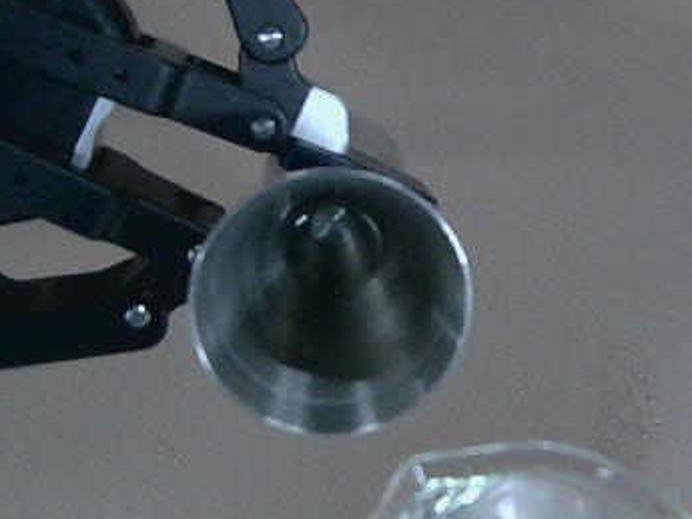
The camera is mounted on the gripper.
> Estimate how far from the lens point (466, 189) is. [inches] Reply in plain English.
Point (466, 189) has a depth from the camera of 17.0 in.
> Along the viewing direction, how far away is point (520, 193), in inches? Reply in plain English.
The range from the camera to point (520, 193) is 16.9 in.
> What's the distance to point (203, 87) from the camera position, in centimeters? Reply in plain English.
Seen from the camera, point (203, 87) lies at a depth of 20.5 cm.
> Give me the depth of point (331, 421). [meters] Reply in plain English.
The z-distance from the camera to point (331, 421) is 0.174 m.
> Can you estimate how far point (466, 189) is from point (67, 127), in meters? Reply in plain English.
Between point (67, 127) and point (466, 189), the distance is 0.253 m.
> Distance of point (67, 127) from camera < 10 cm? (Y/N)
N
